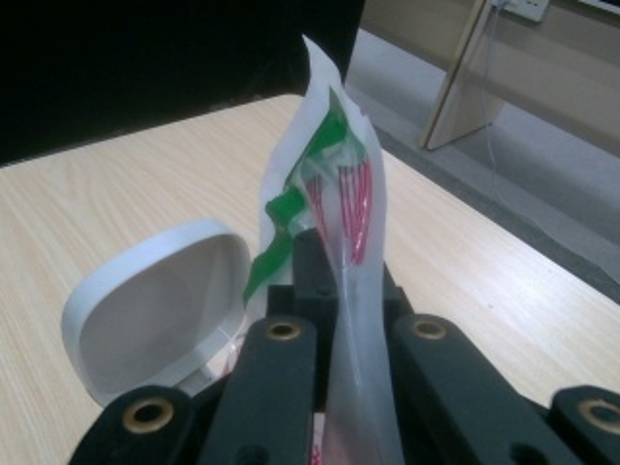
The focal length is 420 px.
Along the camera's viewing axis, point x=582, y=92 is 56.6 inches out.
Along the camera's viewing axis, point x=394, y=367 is 2.8 inches out.
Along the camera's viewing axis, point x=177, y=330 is 6.8 inches out.
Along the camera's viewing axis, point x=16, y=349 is 11.1 inches out.
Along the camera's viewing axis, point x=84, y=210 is 15.3 inches out.
